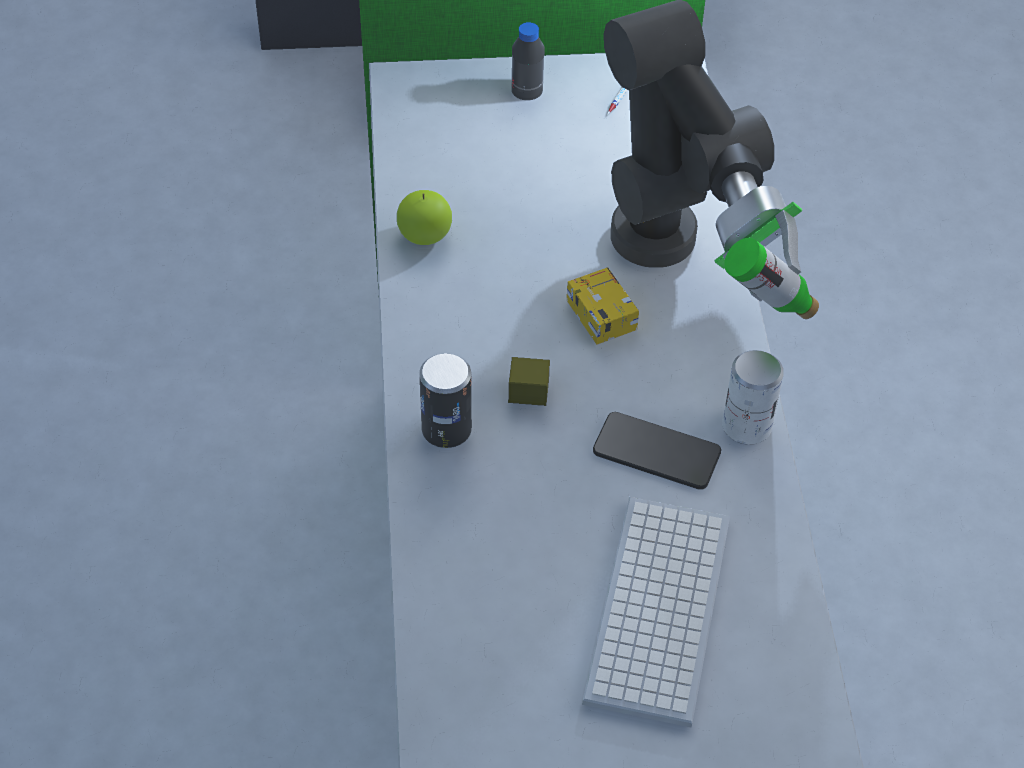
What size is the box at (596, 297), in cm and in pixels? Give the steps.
Actual size ~ 10.1 cm
Endpoints: (582, 276), (622, 334)
Apparent size = sqrt((622 - 582)**2 + (334 - 276)**2) = 70 px
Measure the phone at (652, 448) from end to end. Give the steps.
Actual size ~ 15.7 cm
Endpoints: (600, 431), (714, 468)
Apparent size = sqrt((714 - 600)**2 + (468 - 431)**2) = 120 px
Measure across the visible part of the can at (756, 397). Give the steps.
Actual size ~ 6.5 cm
Endpoints: (727, 392), (777, 402)
Apparent size = sqrt((777 - 727)**2 + (402 - 392)**2) = 51 px
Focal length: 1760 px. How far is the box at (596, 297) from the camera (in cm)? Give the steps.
Depth = focal length * actual size / apparent size = 1760 * 10.1 / 70 = 253.9 cm
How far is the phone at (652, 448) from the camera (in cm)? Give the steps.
Depth = focal length * actual size / apparent size = 1760 * 15.7 / 120 = 230.3 cm
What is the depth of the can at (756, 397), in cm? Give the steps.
Depth = focal length * actual size / apparent size = 1760 * 6.5 / 51 = 224.3 cm
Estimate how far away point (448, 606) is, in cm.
215.6
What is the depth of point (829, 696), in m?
2.08
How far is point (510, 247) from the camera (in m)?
2.54
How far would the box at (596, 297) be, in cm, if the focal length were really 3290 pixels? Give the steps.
Depth = focal length * actual size / apparent size = 3290 * 10.1 / 70 = 474.7 cm
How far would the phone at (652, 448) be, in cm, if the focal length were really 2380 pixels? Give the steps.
Depth = focal length * actual size / apparent size = 2380 * 15.7 / 120 = 311.4 cm
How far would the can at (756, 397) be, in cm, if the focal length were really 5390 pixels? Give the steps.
Depth = focal length * actual size / apparent size = 5390 * 6.5 / 51 = 687.0 cm
